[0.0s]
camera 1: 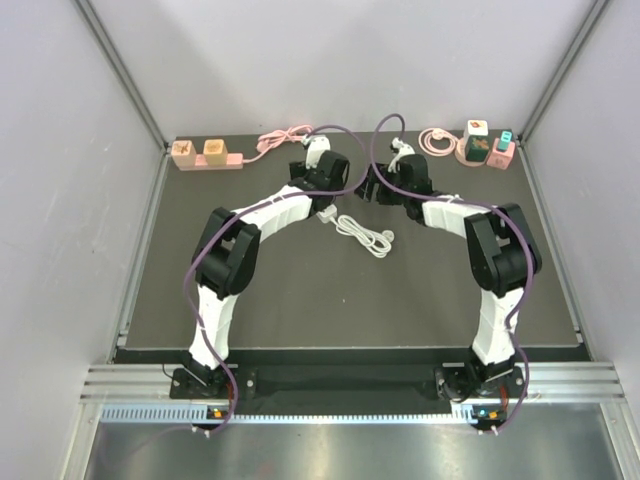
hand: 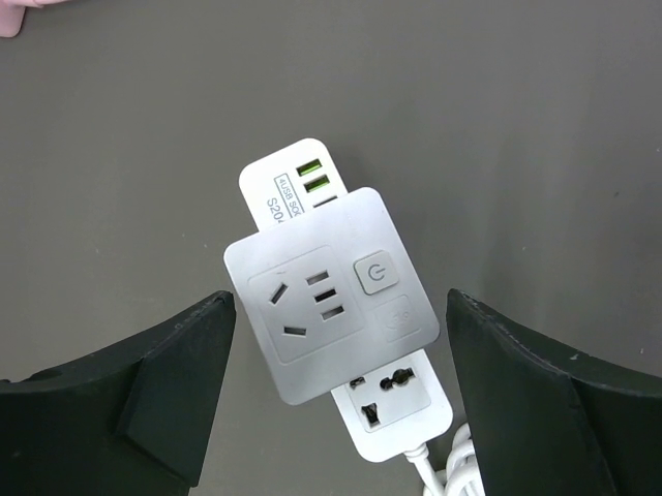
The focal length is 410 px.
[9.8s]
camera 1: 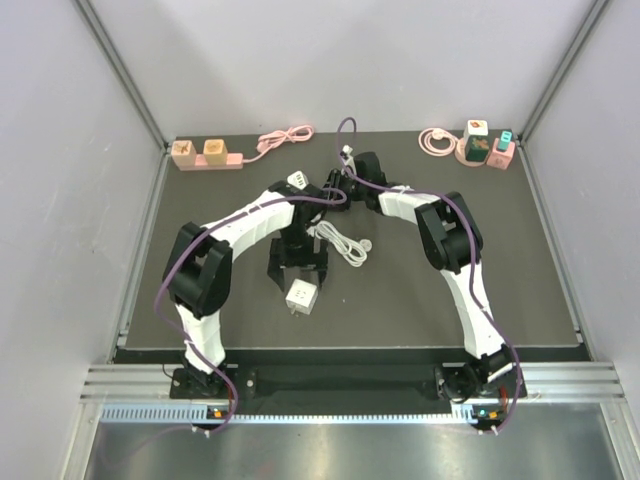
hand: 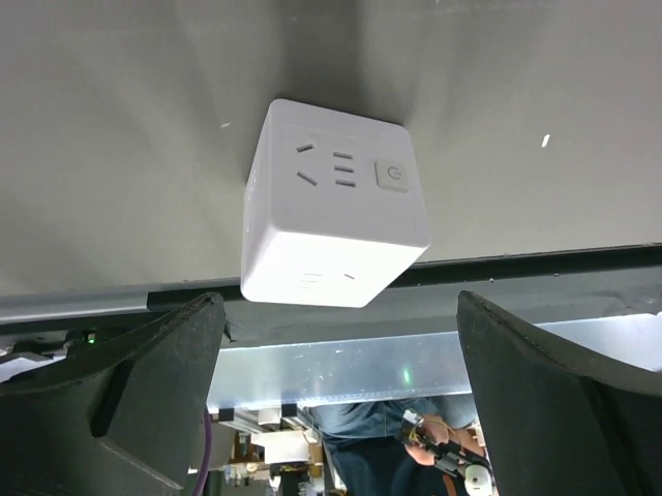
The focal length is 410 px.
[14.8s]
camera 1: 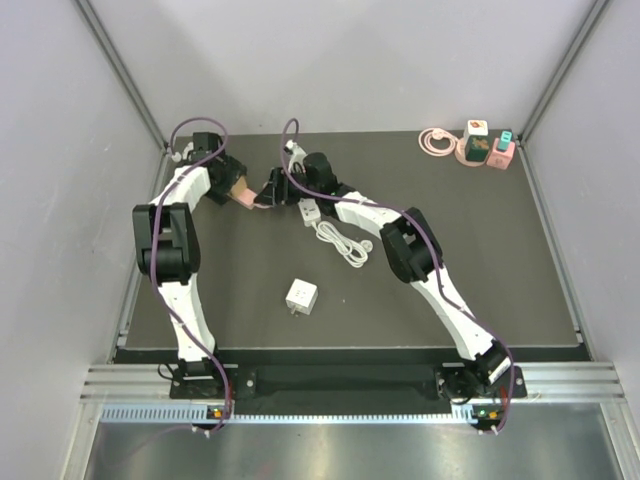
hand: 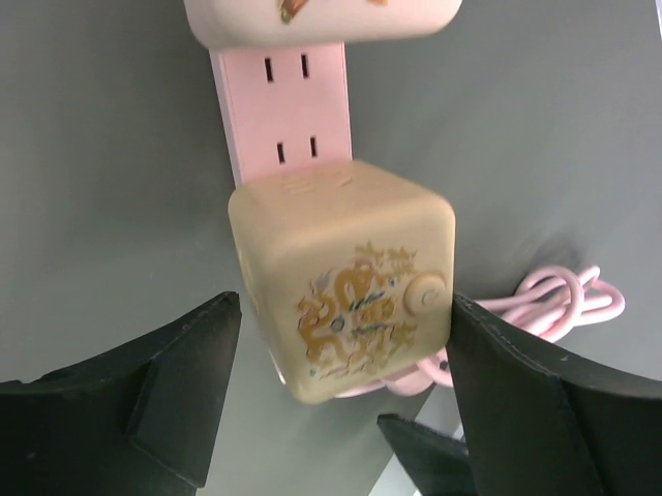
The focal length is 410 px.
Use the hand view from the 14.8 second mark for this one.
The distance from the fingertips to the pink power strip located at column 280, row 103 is 7 centimetres.
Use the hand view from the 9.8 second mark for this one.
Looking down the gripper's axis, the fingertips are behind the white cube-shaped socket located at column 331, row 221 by 1 centimetre.
